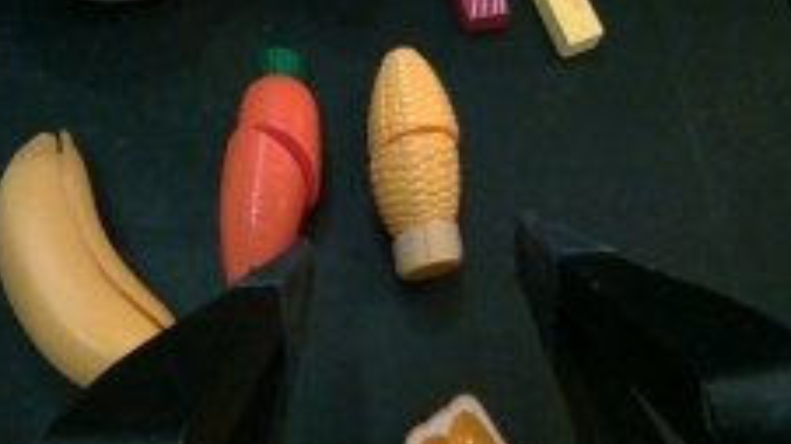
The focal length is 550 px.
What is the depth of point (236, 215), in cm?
20.7
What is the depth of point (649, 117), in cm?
30.5
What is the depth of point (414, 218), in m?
0.225
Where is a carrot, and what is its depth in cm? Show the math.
Position in the image: (274, 159)
Opposite edges: (225, 166), (320, 166)
Apparent size = 320 - 225 = 95 px
Real size ≈ 3.7 cm
Distance from the camera = focal length × real size / apparent size = 550 × 3.7 / 95 = 21.4 cm
